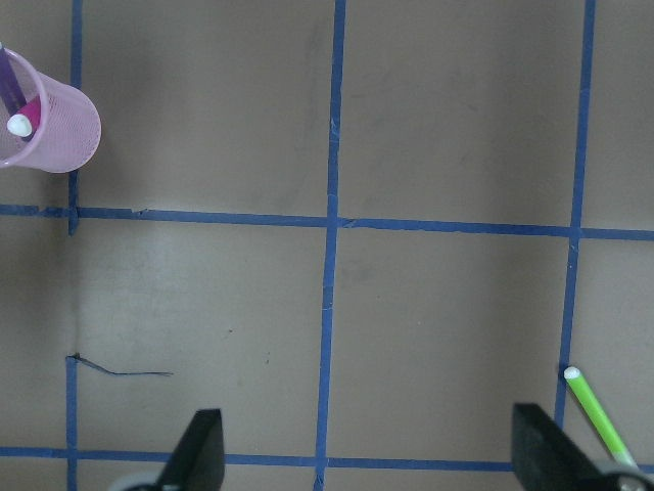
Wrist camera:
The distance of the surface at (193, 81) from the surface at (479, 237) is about 31.1 centimetres.
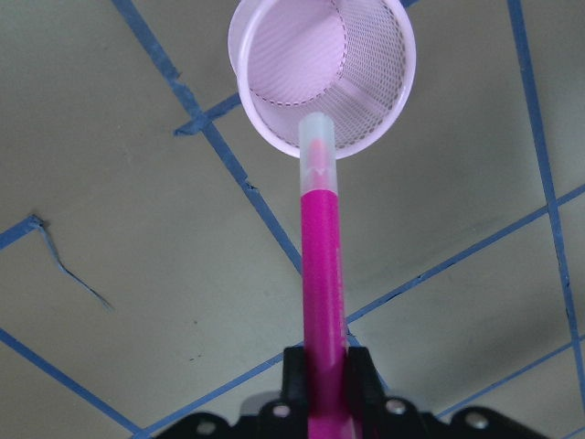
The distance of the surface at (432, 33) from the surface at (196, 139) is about 18.8 centimetres.
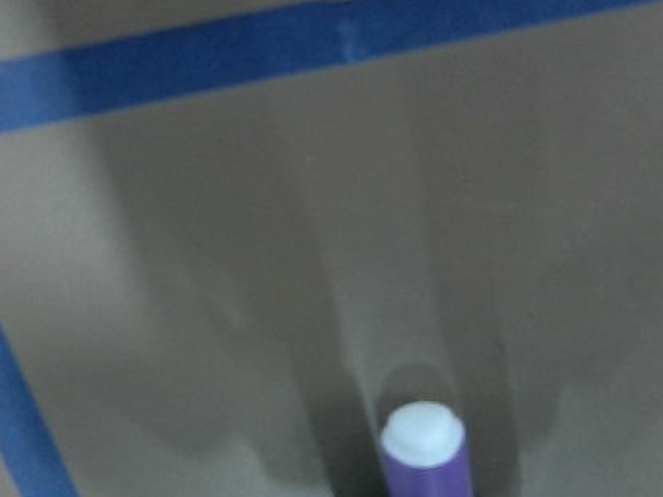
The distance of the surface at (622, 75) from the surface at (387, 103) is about 3.9 centimetres.
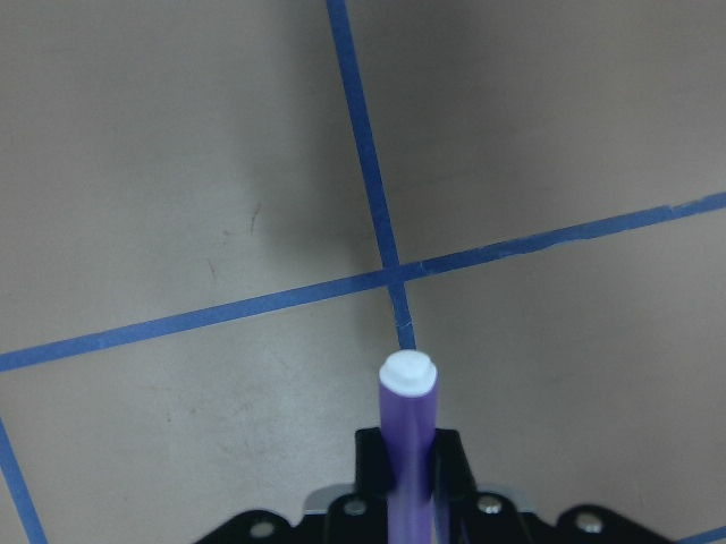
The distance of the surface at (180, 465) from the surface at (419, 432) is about 22.7 centimetres.
